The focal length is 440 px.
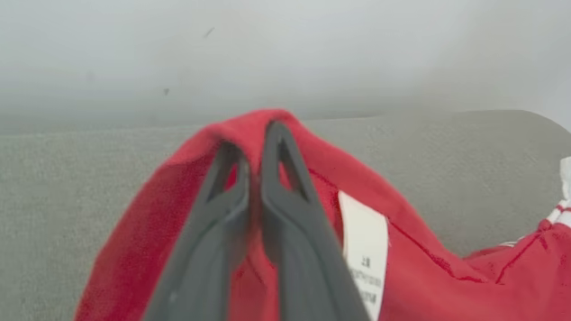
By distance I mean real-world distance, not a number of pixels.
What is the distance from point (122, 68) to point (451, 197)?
361 millimetres

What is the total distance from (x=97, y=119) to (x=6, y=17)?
0.16 m

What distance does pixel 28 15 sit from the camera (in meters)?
0.38

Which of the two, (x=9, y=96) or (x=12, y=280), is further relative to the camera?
(x=9, y=96)

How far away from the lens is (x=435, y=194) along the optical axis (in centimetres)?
41.1

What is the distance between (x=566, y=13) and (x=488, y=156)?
0.46 meters

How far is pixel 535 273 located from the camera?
26.2 cm

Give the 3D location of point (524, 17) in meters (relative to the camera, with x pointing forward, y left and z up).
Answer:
(0.721, -0.389, 0.232)

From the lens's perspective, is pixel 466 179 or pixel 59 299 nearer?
pixel 59 299

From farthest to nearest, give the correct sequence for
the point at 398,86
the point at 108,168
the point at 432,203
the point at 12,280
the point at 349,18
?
the point at 398,86, the point at 349,18, the point at 432,203, the point at 108,168, the point at 12,280

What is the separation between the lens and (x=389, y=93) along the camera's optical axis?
733mm

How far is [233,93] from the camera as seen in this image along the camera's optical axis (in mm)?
583

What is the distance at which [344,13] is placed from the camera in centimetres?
54.7

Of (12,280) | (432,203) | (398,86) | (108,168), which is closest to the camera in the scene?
(12,280)

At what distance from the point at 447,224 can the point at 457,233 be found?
0.035 feet

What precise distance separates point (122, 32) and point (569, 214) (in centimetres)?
40.7

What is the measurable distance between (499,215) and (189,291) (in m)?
0.42

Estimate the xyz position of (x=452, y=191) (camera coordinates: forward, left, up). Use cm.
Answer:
(42.4, -15.0, -2.7)

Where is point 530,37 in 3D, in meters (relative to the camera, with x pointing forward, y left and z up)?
(0.777, -0.425, 0.214)

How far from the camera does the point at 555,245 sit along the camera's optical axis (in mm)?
278

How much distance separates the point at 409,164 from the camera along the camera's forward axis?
1.393 feet

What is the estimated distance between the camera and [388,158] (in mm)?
418

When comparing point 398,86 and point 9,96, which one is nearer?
point 9,96
